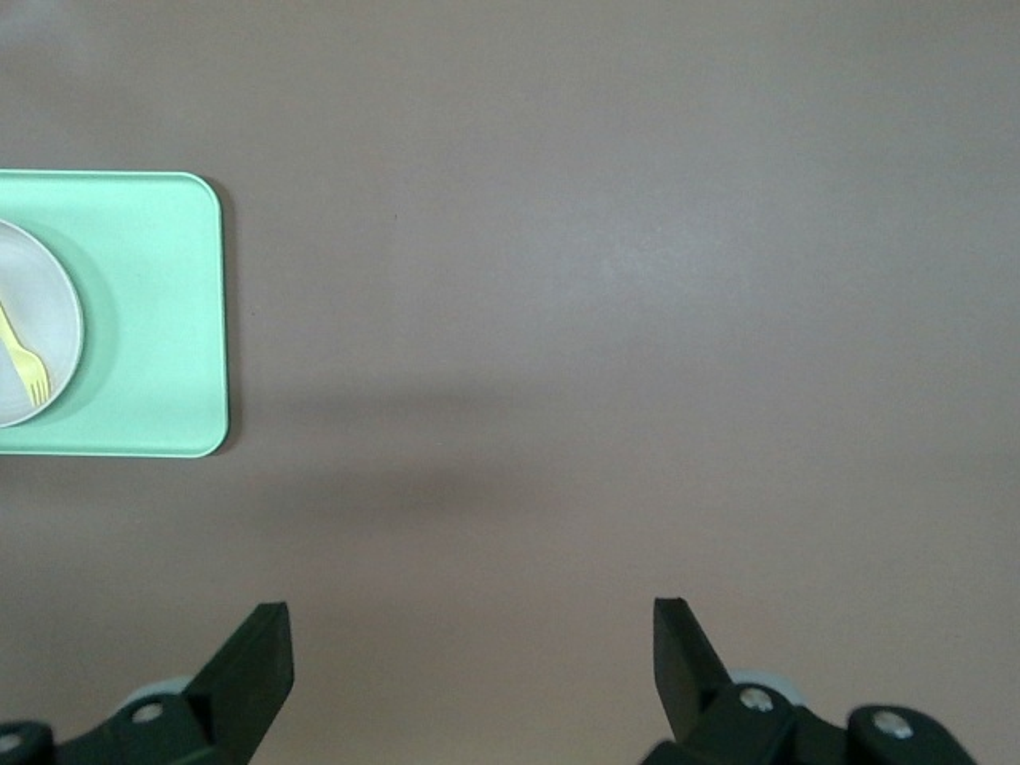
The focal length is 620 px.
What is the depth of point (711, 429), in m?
0.582
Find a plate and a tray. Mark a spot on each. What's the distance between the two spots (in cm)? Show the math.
Plate: pixel (40, 303), depth ≈ 57.9 cm
Tray: pixel (136, 238), depth ≈ 57.1 cm
Gap across the image ≈ 11.3 cm
Depth gap = 57.9 − 57.1 = 0.8 cm
Distance = √(gap across the image² + depth gap²) = √(11.3² + 0.8²) = 11.3 cm
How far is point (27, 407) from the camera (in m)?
0.590
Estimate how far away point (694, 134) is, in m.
0.549
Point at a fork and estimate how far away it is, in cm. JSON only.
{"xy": [29, 367], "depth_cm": 58.3}
